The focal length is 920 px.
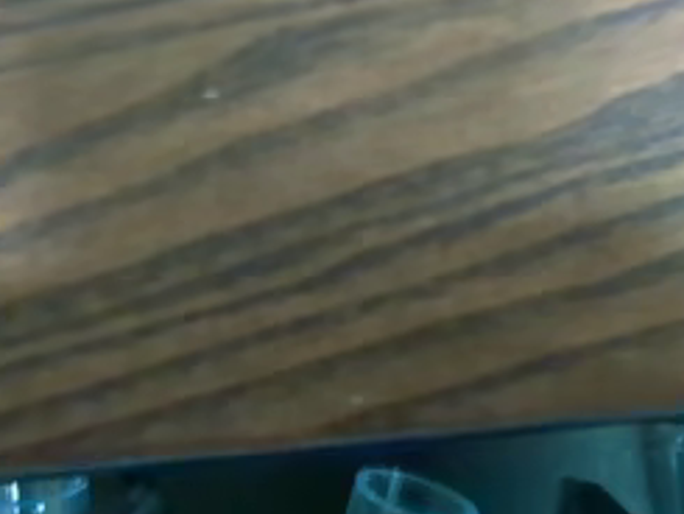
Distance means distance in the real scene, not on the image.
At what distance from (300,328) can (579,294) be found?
41 mm

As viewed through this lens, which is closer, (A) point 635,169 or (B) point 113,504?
(B) point 113,504

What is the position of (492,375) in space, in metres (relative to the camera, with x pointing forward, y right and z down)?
(0.132, 0.022, 0.017)

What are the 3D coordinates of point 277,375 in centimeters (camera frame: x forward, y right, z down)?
(13.5, -0.9, 1.7)

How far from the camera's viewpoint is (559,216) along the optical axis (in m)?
0.133

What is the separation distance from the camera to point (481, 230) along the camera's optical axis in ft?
0.439

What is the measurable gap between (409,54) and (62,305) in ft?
0.213

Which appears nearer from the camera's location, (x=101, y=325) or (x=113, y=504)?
(x=113, y=504)

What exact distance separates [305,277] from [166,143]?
3.0cm

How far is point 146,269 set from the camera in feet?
0.455

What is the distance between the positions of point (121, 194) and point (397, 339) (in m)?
0.047

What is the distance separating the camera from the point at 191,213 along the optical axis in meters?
0.139

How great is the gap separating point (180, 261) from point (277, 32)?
3.8 cm

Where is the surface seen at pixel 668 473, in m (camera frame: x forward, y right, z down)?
(0.126, 0.045, 0.030)

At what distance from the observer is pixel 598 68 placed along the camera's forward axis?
0.135 metres

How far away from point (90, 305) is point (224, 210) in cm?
2.5

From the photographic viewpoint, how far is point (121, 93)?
0.464ft

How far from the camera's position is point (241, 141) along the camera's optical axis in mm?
139

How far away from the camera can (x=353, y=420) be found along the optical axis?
5.23 inches

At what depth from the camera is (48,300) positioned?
14.0 cm
